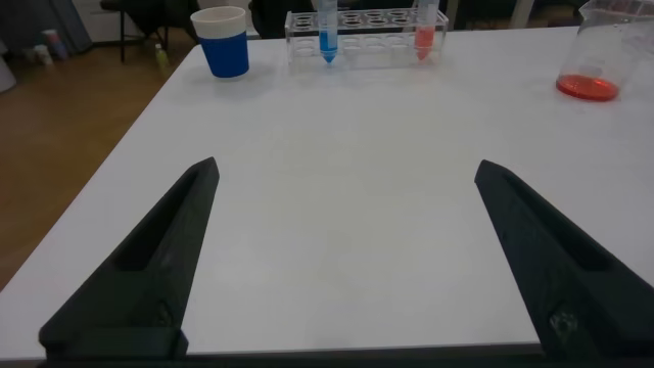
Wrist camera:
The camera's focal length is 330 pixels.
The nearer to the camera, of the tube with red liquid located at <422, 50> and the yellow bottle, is the tube with red liquid.
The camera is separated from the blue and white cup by 45.0 cm.
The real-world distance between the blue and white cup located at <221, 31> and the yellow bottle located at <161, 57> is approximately 200.8 cm.
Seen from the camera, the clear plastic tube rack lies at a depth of 57.7 cm.
